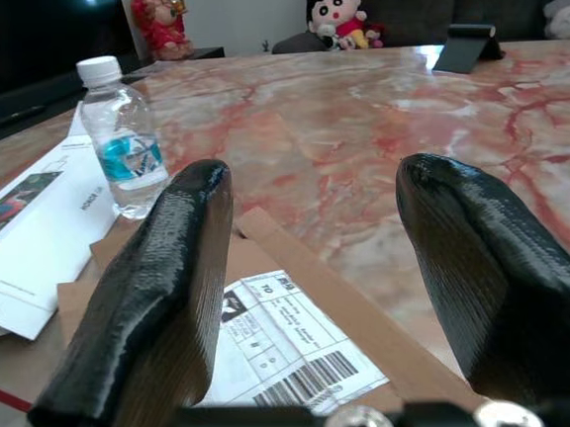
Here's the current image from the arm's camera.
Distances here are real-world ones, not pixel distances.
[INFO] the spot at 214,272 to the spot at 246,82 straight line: 69.7cm
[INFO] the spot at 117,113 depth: 30.4cm
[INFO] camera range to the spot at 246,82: 72.4cm
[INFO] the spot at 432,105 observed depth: 50.7cm
